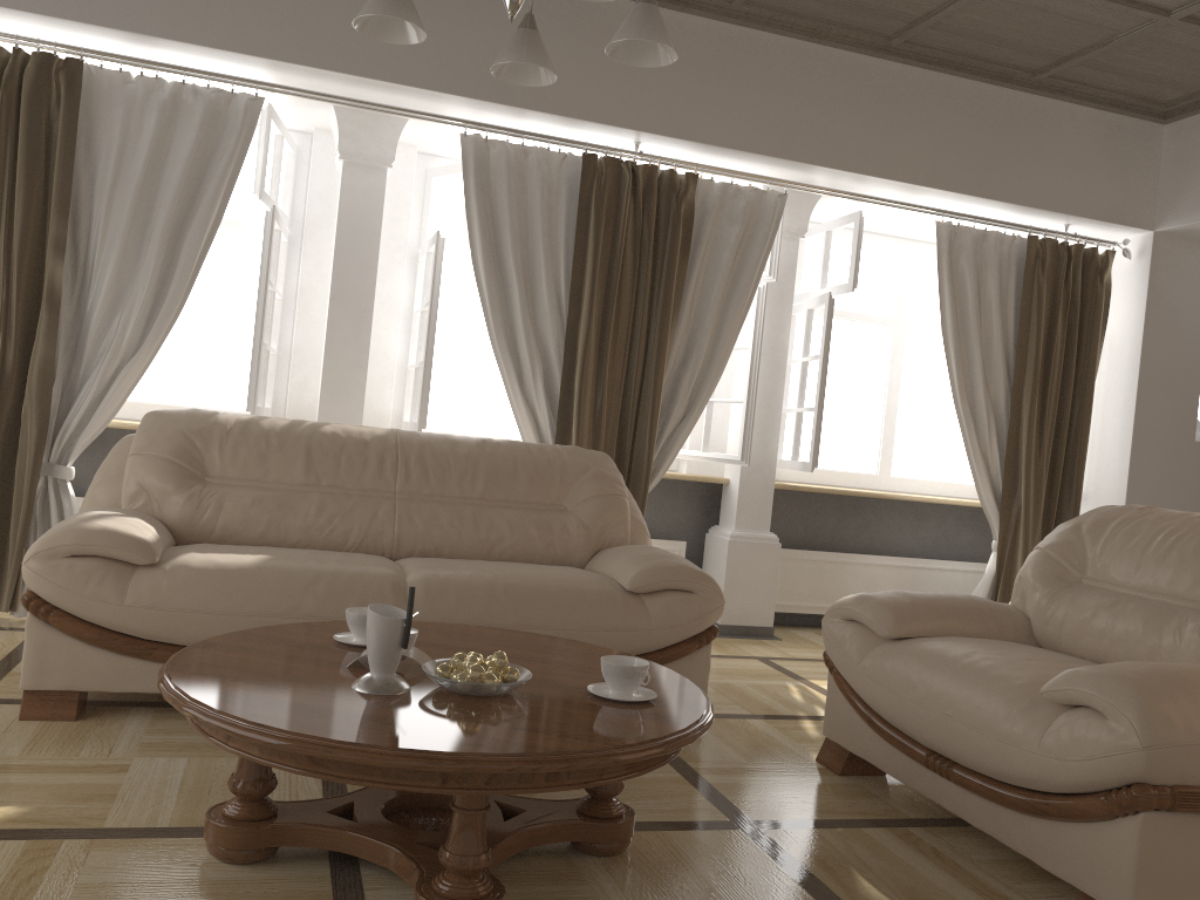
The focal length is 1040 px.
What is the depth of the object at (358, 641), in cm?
226.8
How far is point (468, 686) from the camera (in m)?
2.13
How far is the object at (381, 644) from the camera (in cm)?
208.1
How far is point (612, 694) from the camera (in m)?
2.21
